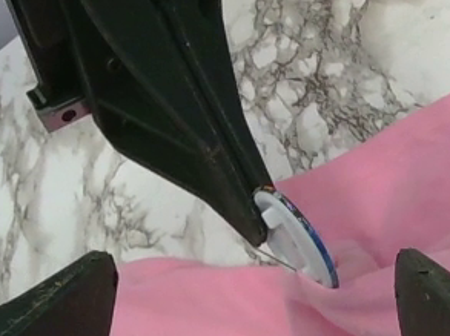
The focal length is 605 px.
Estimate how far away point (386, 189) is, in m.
0.357
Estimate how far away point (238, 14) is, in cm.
50.9
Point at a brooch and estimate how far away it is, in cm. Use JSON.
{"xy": [300, 238], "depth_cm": 19.0}
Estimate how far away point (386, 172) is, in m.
0.362
